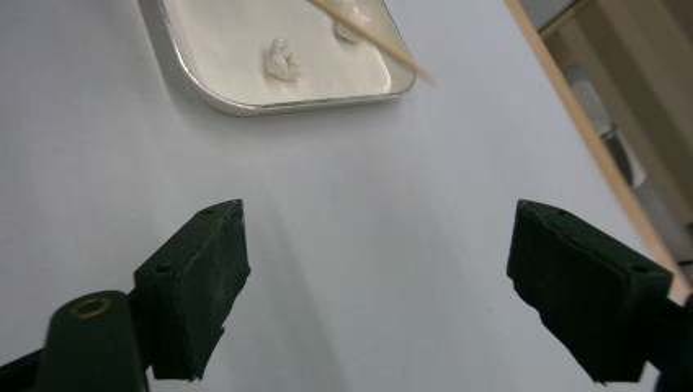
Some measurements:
Prompt: Find which of pixel (563,44) and pixel (259,85) lies farther from the camera.
Response: Pixel (563,44).

Prompt: Estimate how far from the lens pixel (525,327) is.
Response: 22.8 centimeters.

Prompt: Which is farther from the spot the photo was taken from, pixel (510,151) or pixel (151,120)?
Response: Pixel (510,151).

Prompt: what depth is pixel (667,208) at
Response: 131.0 centimeters.

Prompt: I'd like the distance from the camera to pixel (332,41).
Response: 23.5 centimeters.

Prompt: Q: distance between pixel (151,120) and pixel (332,41)?
Response: 12.8 centimeters.

